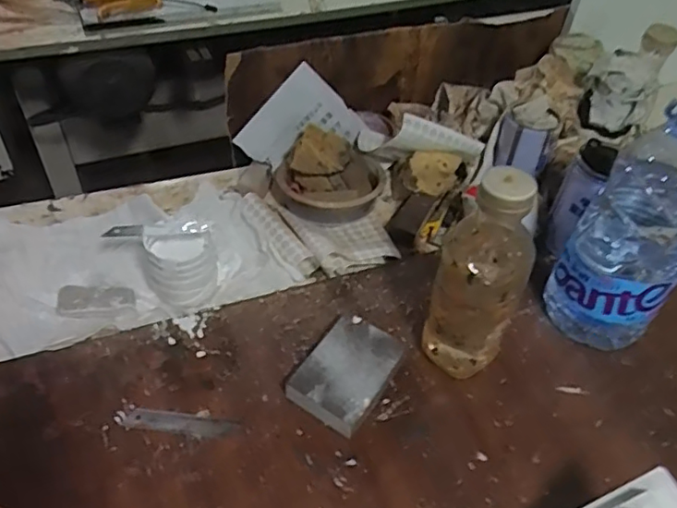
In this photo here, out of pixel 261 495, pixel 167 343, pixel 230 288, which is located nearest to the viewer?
pixel 261 495

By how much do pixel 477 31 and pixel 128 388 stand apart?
2.160 feet

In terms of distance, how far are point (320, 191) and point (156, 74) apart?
2.836ft

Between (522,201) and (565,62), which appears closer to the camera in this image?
(522,201)

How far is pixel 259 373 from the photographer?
21.57 inches

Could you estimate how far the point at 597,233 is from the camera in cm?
53.3

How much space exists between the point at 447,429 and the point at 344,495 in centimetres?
11.1

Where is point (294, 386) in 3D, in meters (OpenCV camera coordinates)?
(-0.039, 0.117, 0.514)

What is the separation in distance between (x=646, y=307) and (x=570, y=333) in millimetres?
85

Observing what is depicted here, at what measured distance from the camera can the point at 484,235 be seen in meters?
0.450

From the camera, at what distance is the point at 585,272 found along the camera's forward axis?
542 mm

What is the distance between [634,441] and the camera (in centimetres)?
52.1

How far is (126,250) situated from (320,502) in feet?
1.227

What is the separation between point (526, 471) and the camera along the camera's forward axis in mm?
496

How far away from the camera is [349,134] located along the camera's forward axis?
2.597 ft

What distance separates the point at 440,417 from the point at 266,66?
48.8 centimetres

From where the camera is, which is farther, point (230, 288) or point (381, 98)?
point (381, 98)

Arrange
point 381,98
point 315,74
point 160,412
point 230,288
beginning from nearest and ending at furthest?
point 160,412, point 230,288, point 315,74, point 381,98

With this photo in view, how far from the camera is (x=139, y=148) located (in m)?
2.424

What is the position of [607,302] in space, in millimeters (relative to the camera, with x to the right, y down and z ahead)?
(248, 45, 538)

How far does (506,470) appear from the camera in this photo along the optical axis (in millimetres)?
496

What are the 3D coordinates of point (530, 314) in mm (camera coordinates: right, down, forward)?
(205, 64, 621)

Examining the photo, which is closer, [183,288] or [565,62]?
[183,288]
